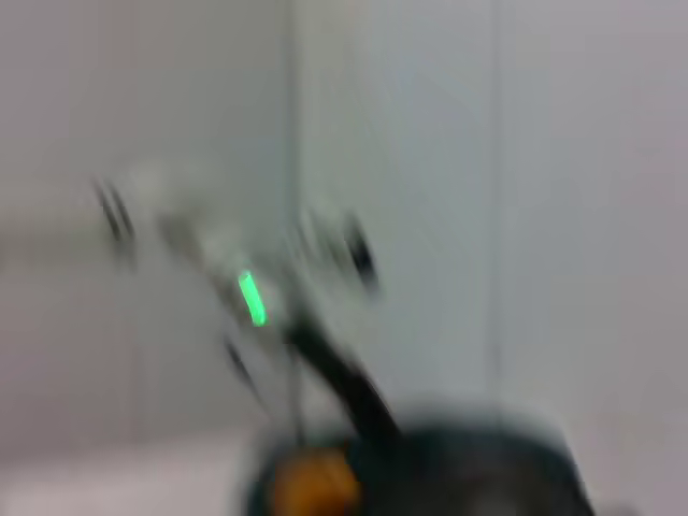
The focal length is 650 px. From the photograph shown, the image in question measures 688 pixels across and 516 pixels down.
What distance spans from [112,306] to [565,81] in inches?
40.64

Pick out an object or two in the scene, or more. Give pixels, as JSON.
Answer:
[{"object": "bag", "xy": [484, 473]}]

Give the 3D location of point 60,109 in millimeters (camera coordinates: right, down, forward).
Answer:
(-541, -282, 1224)

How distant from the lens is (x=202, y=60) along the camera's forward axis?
1301mm

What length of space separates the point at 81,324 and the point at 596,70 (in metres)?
1.107

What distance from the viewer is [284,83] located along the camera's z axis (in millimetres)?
1357

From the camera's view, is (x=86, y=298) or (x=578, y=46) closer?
(x=578, y=46)

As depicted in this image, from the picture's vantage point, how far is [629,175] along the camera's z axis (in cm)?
63.1

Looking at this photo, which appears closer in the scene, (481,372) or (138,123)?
(481,372)

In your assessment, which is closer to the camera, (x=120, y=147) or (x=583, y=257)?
(x=583, y=257)

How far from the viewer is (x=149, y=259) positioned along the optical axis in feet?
4.575

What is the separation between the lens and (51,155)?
48.26 inches

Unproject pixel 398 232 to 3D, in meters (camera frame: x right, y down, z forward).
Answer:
(0.077, -0.046, 1.074)

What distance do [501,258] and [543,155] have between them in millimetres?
148

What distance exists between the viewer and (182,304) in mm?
1425

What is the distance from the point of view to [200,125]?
131.2cm

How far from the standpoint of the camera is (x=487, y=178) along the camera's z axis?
0.853m

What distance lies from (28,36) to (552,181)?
992 mm
